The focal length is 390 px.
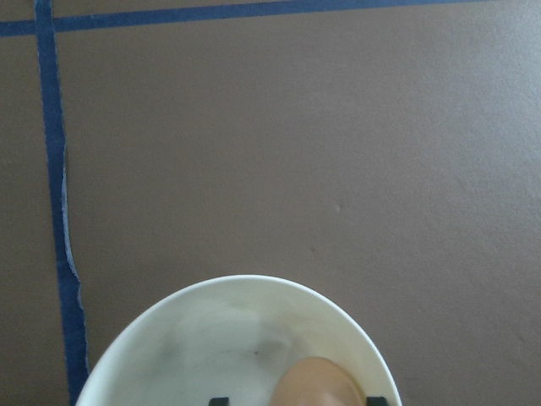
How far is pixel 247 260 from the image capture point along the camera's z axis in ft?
0.666

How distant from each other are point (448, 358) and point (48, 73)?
0.863ft

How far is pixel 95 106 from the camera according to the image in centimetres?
21.3

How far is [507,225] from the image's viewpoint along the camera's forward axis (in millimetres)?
234

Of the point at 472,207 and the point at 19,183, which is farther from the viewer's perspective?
the point at 472,207

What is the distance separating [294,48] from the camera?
245mm

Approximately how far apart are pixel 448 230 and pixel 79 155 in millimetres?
207

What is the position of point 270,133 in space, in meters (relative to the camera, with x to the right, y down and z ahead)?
(0.000, -0.041, 0.226)

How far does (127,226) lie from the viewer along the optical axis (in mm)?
198

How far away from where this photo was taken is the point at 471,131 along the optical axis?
0.250 meters

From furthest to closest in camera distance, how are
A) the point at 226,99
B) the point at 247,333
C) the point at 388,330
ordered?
the point at 226,99
the point at 388,330
the point at 247,333

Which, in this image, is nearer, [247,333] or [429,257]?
[247,333]

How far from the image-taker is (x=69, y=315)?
0.598ft

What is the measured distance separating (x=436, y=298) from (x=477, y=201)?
0.066m

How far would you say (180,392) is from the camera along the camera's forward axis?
177mm

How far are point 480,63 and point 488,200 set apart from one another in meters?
0.099

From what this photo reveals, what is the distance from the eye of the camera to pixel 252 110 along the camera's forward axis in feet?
0.747

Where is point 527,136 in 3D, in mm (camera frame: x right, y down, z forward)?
(168, -45, 256)

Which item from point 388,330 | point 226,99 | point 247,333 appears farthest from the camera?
point 226,99

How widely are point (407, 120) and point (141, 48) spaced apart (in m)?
0.165

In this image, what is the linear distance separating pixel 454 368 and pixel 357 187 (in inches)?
4.24

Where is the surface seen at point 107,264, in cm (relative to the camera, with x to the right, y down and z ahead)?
(-7.9, 2.9, 19.1)

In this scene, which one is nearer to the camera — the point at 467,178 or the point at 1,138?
the point at 1,138
